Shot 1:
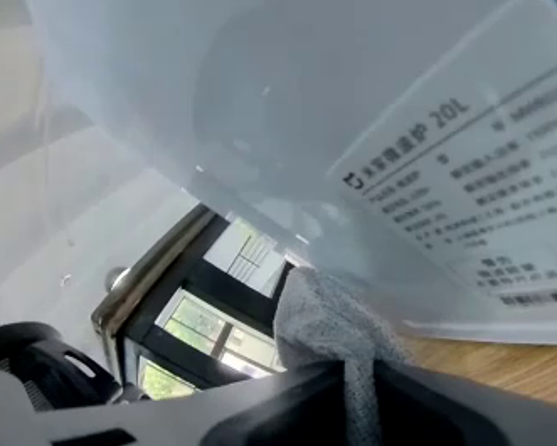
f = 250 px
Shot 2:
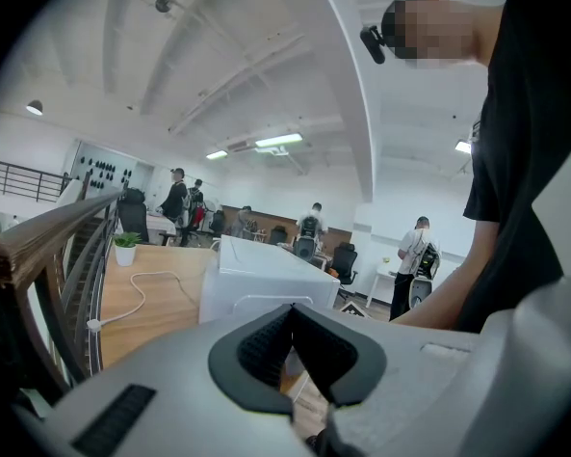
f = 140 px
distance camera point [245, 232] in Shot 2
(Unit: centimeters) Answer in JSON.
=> {"value_cm": 431.5}
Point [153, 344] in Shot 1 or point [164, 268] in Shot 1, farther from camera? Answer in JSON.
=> {"value": "point [164, 268] in Shot 1"}
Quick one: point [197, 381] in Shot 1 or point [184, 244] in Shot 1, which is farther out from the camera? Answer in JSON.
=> {"value": "point [184, 244] in Shot 1"}
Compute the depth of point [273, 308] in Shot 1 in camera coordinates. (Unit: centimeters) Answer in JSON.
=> {"value_cm": 49.4}
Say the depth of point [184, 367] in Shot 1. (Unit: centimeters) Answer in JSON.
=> {"value_cm": 35.0}
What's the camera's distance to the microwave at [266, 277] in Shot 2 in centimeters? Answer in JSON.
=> {"value_cm": 28.4}
